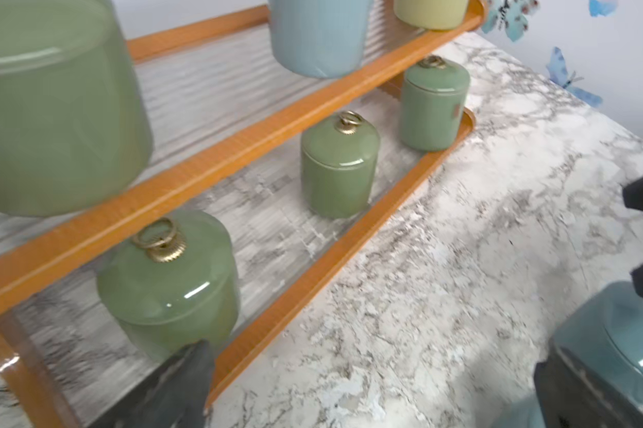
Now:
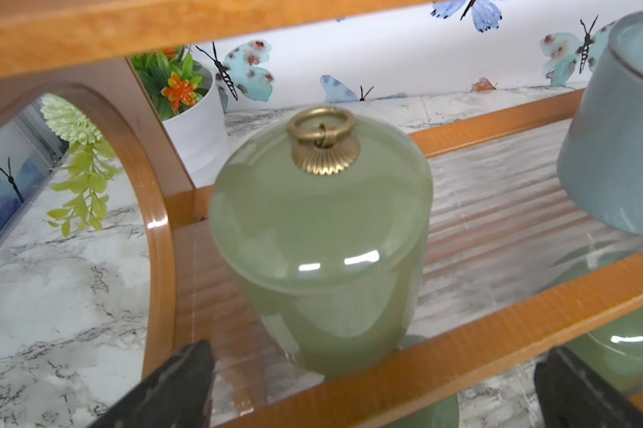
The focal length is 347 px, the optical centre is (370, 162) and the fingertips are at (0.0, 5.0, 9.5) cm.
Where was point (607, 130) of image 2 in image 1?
[286, 1]
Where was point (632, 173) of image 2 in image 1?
[307, 28]
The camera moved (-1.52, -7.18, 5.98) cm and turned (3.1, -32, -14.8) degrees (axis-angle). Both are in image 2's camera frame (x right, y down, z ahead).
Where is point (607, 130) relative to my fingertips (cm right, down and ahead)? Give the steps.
In image 1: (286, 1)
Lens distortion: small, but non-square pixels can throw off triangulation
Depth ~ 17.4 cm
Right of the camera = (x - centre x) * depth / focal length = (607 - 370) * 17.4 / 347 = 11.9 cm
Down from the camera = (y - centre y) * depth / focal length = (130 - 162) * 17.4 / 347 = -1.6 cm
From the fingertips = (right, down, depth) - fingertips = (11.9, -1.6, 17.4) - (0.0, 5.0, 9.5) = (11.9, -6.6, 7.9) cm
Would closing now pinch that exact spot? no
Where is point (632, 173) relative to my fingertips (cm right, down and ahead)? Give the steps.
In image 1: (307, 28)
Lens distortion: small, but non-square pixels can throw off triangulation
Depth ~ 17.0 cm
Right of the camera = (x - centre x) * depth / focal length = (632 - 370) * 17.0 / 347 = 12.8 cm
Down from the camera = (y - centre y) * depth / focal length = (173 - 162) * 17.0 / 347 = 0.5 cm
From the fingertips = (right, down, depth) - fingertips = (12.8, 0.5, 17.0) - (0.0, 5.0, 9.5) = (12.8, -4.5, 7.5) cm
Would closing now pinch that exact spot? no
